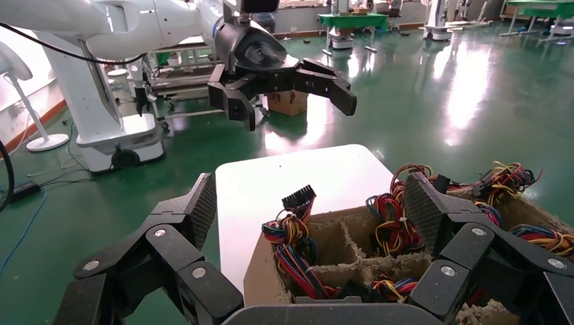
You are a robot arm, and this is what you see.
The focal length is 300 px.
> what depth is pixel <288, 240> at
0.38 m
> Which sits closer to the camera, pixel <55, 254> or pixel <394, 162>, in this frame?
Pixel <55, 254>
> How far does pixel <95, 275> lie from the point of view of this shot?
0.08 m
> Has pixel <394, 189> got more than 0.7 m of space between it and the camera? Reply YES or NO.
NO
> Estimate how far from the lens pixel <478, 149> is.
2.48 m
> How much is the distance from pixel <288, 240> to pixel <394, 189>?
0.18 m
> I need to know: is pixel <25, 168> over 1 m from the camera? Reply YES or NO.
YES
